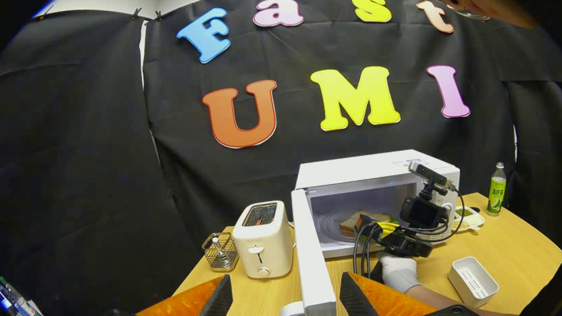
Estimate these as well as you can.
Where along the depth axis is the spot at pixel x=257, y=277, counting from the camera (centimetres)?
46.8 centimetres.

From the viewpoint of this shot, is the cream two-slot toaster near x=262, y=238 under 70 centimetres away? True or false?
True.

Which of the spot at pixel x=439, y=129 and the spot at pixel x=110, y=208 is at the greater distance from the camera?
The spot at pixel x=439, y=129.

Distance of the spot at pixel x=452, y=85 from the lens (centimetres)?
70.9 centimetres.

